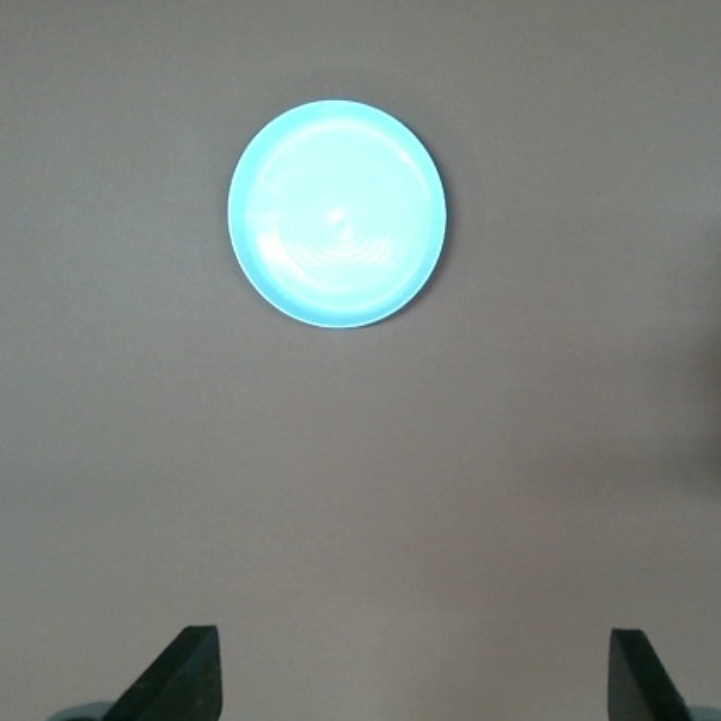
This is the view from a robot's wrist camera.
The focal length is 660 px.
(1) How wide is the light blue plate located at column 338, row 200 from the gripper's point of view? Answer in centimeters. Round it.
Solution: 18 cm, roughly.
